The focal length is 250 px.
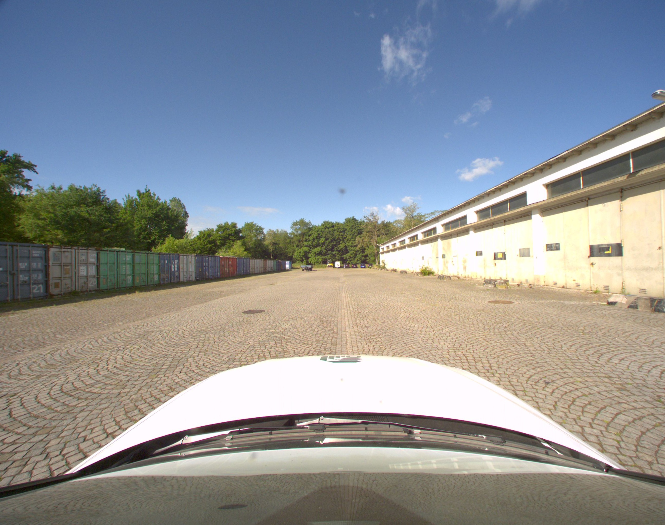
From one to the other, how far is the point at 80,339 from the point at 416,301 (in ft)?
31.6

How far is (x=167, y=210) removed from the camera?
161ft

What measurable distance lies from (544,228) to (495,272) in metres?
4.52

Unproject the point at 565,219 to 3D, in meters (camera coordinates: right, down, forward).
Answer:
(9.84, -1.78, 10.74)

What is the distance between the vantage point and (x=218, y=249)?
249ft

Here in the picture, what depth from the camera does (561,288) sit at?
10845mm

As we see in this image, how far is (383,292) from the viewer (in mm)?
12373

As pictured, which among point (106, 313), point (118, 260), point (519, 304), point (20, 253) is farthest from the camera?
point (118, 260)

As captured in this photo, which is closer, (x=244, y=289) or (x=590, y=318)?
(x=590, y=318)

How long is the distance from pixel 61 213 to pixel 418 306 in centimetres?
4487

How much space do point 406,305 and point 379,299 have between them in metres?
1.80

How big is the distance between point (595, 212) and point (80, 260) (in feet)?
78.6

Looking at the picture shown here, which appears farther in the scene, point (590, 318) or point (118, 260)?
point (118, 260)

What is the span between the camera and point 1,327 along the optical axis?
22.1 feet

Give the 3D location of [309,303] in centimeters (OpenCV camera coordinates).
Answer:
(-110, 166, 978)

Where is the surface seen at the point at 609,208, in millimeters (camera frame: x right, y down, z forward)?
(9808, -1867, 8954)

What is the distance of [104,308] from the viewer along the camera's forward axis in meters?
9.72

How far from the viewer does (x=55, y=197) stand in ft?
123

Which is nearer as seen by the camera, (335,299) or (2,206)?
(335,299)

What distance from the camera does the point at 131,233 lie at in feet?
119

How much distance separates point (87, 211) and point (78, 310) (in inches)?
1390

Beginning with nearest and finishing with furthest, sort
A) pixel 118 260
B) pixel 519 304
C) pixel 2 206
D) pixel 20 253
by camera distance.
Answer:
1. pixel 519 304
2. pixel 20 253
3. pixel 118 260
4. pixel 2 206

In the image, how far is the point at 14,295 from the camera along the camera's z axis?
1057 centimetres
